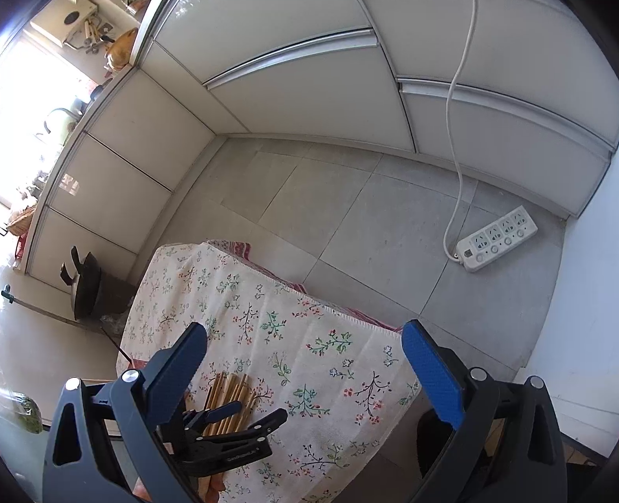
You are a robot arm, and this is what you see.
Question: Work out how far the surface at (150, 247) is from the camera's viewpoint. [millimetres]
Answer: About 1159 millimetres from the camera.

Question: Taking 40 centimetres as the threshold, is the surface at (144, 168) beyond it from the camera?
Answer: yes

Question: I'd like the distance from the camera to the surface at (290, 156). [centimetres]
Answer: The surface at (290, 156) sits about 88.1 centimetres away.

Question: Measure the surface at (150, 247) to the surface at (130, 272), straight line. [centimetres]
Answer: I get 19.5 centimetres.

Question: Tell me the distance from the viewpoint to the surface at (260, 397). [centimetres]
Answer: Approximately 27.7 centimetres.

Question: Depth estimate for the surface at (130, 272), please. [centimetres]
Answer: Looks like 110.0 centimetres.

